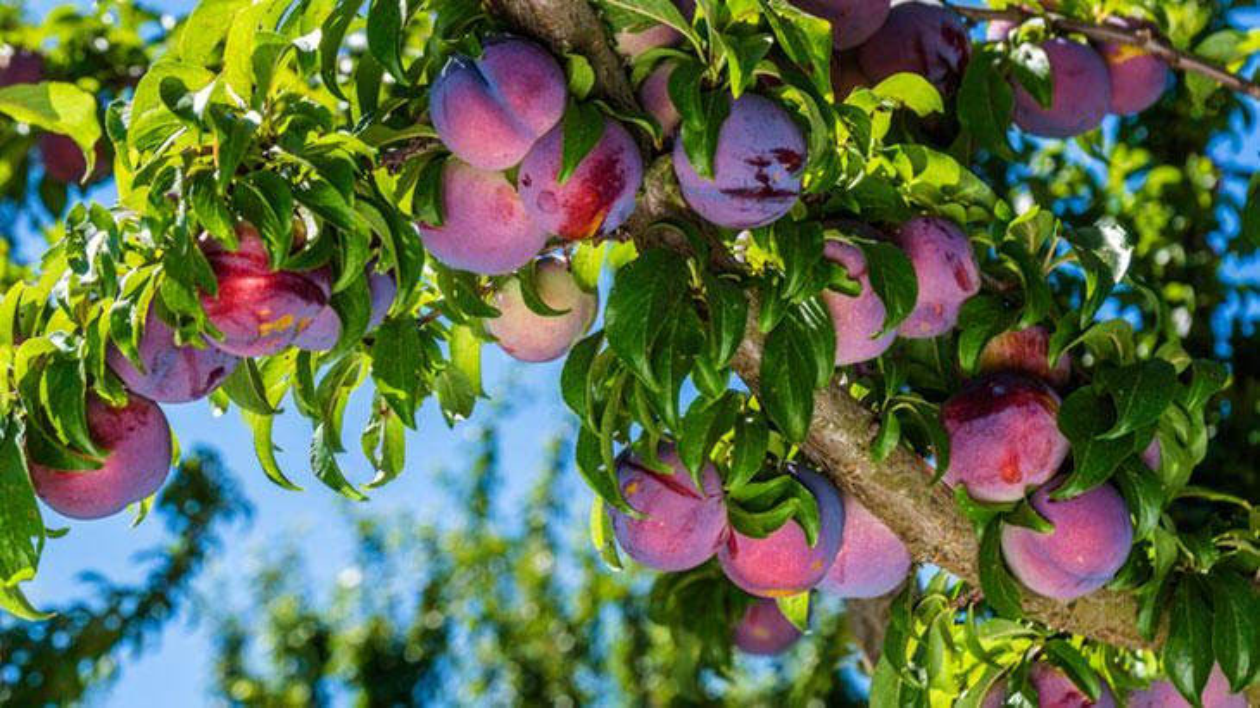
- the plum at pixel (119, 463) est. width: 2 inches
- the green leaf at pixel (644, 308) est. width: 1 inch
- max dimension of the cluster of plums at pixel (755, 560): 5 inches
